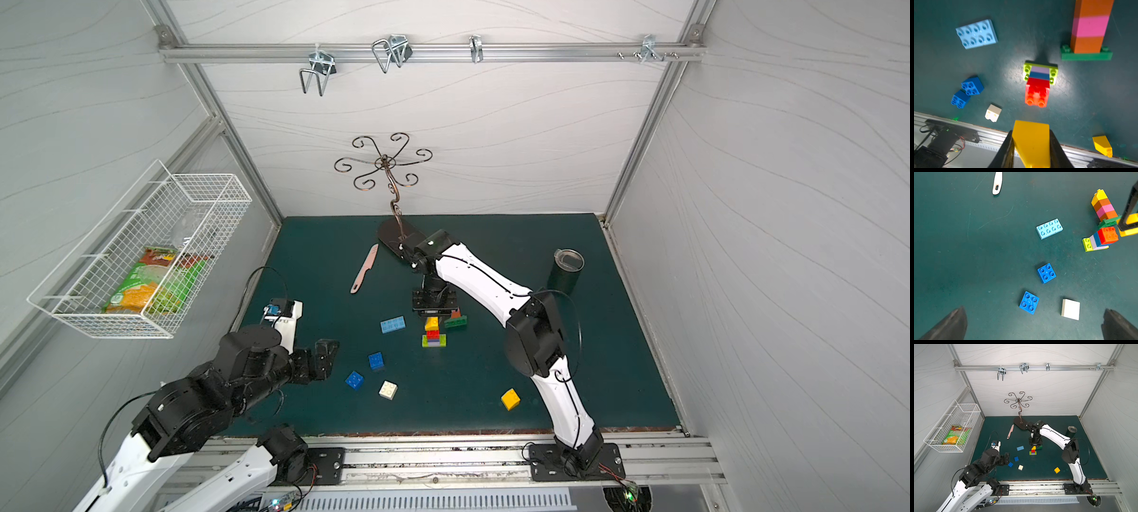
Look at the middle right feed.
In this image, the depth of the light-blue long brick at column 1049, row 228 is roughly 368 millimetres.
From the image, the width of the blue brick at column 1029, row 303 is estimated at 32 millimetres.
The white brick at column 1070, row 309 is roughly 37 millimetres across.
The blue brick at column 1029, row 303 has a depth from the camera of 295 millimetres.
